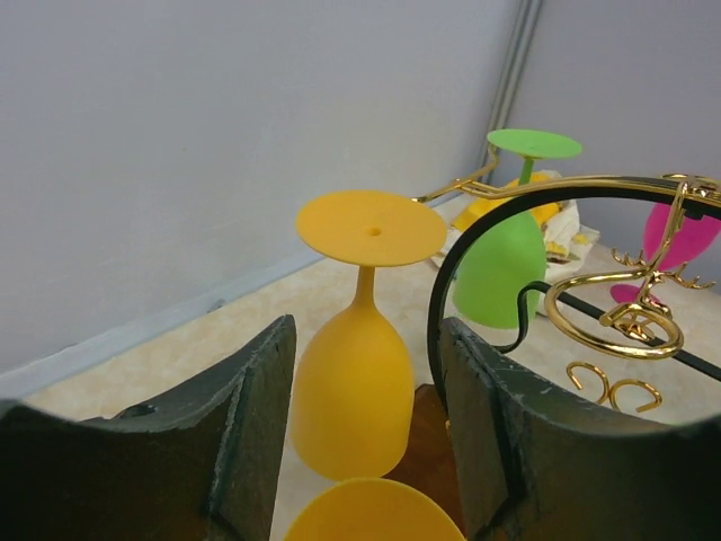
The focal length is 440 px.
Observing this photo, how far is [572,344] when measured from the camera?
55.3cm

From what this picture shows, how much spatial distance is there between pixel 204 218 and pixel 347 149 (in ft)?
0.75

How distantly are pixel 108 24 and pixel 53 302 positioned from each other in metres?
0.26

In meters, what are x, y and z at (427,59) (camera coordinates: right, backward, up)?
(0.093, -0.662, 0.320)

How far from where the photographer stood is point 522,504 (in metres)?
0.07

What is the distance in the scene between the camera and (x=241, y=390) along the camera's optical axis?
8.8 centimetres

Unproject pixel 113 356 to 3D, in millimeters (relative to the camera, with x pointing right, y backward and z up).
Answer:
(-263, -453, -89)

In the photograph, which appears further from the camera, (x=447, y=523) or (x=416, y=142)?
(x=416, y=142)

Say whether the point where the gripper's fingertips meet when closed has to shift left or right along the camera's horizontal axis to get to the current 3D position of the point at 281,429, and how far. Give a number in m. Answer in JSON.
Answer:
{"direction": "left", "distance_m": 0.025}

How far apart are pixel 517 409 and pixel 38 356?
1.641 feet

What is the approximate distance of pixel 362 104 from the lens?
23.73 inches

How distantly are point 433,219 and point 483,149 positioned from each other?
0.76 meters

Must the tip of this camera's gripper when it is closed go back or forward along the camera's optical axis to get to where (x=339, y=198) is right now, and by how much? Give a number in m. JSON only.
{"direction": "forward", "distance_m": 0.087}

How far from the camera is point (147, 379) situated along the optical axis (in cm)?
43.2

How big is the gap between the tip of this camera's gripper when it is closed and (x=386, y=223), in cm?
8.4

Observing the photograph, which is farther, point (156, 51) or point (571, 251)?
point (571, 251)

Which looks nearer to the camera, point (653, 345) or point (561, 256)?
point (653, 345)

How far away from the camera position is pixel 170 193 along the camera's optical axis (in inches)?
17.93

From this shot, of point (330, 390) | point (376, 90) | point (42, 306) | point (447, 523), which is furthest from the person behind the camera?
point (376, 90)

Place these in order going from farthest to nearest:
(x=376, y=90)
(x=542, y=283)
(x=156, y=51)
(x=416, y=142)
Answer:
(x=416, y=142) → (x=376, y=90) → (x=156, y=51) → (x=542, y=283)

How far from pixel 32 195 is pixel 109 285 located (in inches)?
4.65

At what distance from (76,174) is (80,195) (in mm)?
20

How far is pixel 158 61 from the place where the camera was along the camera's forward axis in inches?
15.26

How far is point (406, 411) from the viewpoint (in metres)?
0.28

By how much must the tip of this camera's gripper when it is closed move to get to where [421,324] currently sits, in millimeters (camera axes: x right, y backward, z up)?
(69, -403, -47)

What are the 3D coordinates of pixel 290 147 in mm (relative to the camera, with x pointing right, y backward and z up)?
(-95, -546, 154)

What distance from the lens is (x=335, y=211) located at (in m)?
0.23
